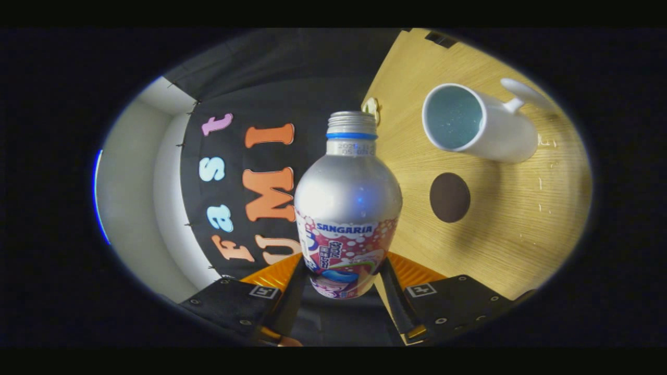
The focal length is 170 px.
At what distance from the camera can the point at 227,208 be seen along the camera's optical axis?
757mm

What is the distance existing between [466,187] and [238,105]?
0.951 metres

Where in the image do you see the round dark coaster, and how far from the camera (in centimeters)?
[449,197], 19.8 centimeters

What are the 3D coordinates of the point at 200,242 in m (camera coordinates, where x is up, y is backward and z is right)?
(-0.357, -0.797, -0.883)

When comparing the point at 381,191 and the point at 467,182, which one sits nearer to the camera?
the point at 381,191

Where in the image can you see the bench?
(521,229)

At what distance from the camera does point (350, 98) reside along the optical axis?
66.7cm

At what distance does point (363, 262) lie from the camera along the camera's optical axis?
0.097m

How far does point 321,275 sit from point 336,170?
8.4cm

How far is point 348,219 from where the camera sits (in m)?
0.080

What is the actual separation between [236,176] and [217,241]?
1.602ft

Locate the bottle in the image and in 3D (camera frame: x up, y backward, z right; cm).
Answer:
(348, 208), at (-0.8, -8.0, 0.5)

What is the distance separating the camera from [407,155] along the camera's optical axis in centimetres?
31.6

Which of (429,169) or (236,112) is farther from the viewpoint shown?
(236,112)

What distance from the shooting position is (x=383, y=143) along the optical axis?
0.446 meters

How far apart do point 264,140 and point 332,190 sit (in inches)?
29.68

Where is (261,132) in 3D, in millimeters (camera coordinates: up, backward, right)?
(327, -686, -352)

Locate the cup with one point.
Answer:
(482, 125)

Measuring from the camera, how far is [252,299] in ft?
0.203

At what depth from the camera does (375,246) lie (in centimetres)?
9.3

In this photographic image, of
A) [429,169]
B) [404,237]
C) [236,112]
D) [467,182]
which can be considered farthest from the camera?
[236,112]
